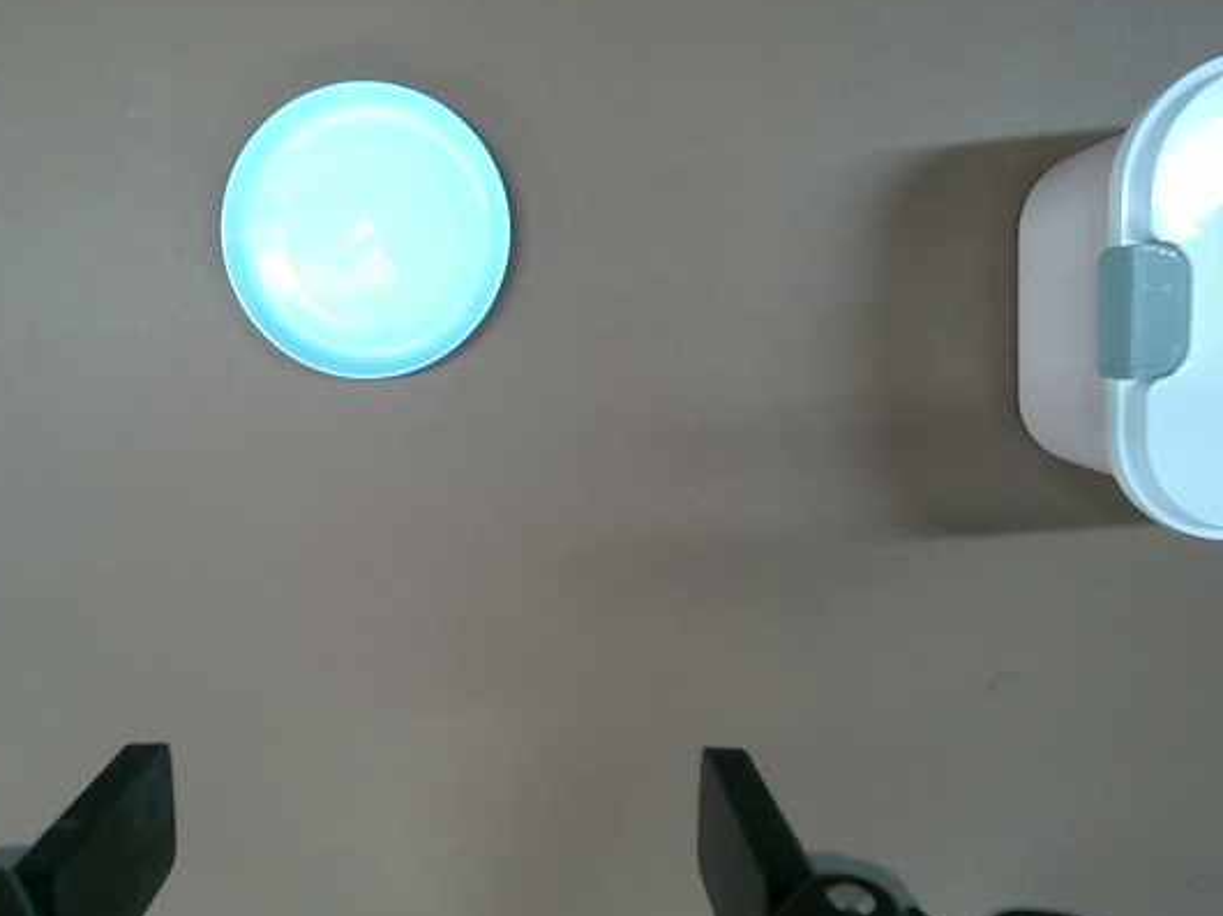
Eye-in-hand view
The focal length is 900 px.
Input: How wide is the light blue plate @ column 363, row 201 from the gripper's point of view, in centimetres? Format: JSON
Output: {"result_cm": 18.3}
